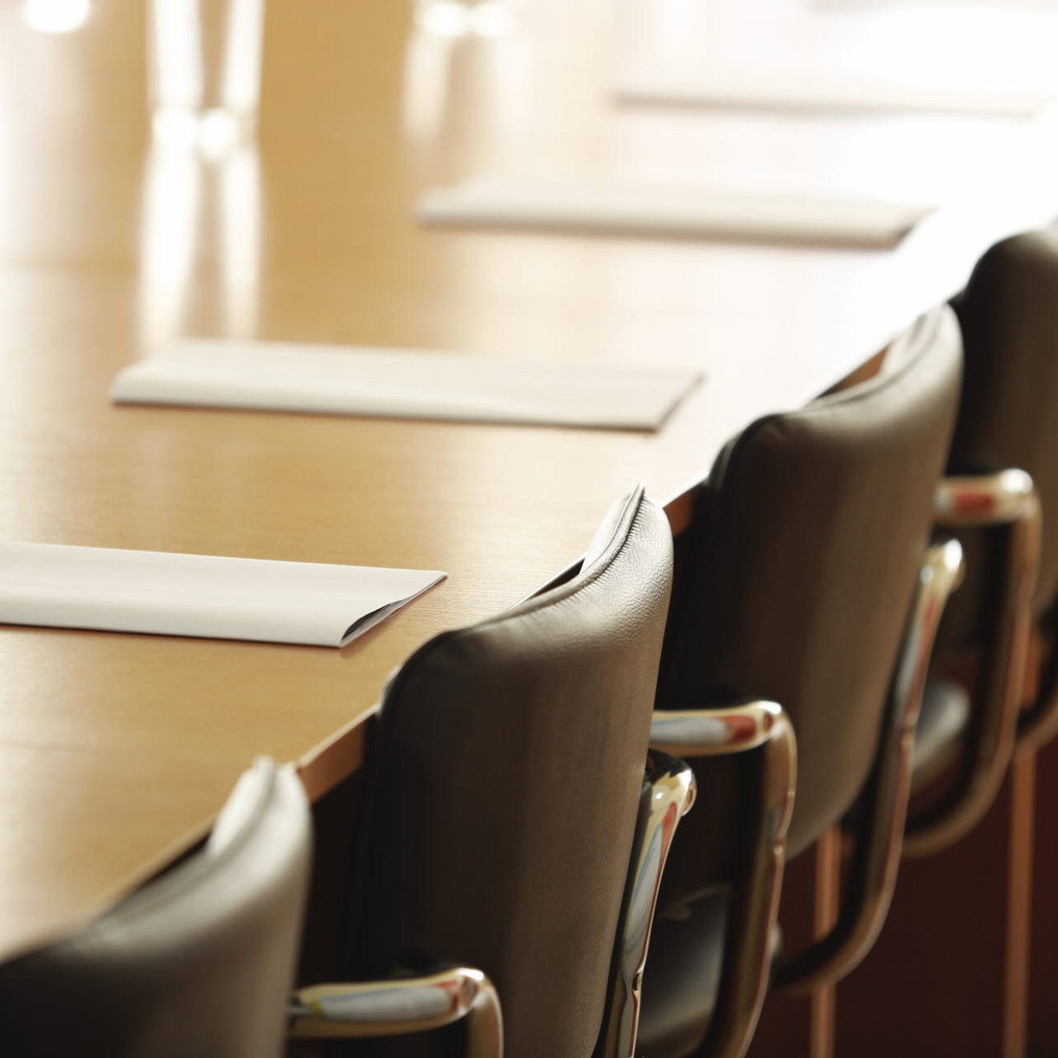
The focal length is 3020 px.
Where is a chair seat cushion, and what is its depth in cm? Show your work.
Location: (938, 730)
Edge pixels: (918, 792), (951, 680)
Apparent span = sqrt((951 - 918)^2 + (792 - 680)^2) = 117 px
Real span ≈ 6.9 cm
Distance from the camera = focal length * real span / apparent span = 3020 * 6.9 / 117 = 178.1 cm
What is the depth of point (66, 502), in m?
1.370
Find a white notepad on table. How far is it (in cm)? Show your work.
Location: (403, 386)
Edge pixels: (119, 373), (683, 395)
Apparent span = sqrt((683 - 119)^2 + (395 - 373)^2) = 564 px
Real span ≈ 29.2 cm
Distance from the camera = focal length * real span / apparent span = 3020 * 29.2 / 564 = 156.4 cm
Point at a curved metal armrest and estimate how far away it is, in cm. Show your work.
Location: (882, 793)
Edge pixels: (825, 984), (952, 539)
Apparent span = sqrt((952 - 825)^2 + (984 - 539)^2) = 463 px
Real span ≈ 24.7 cm
Distance from the camera = focal length * real span / apparent span = 3020 * 24.7 / 463 = 161.1 cm
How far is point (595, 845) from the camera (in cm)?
122.4
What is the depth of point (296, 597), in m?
1.245
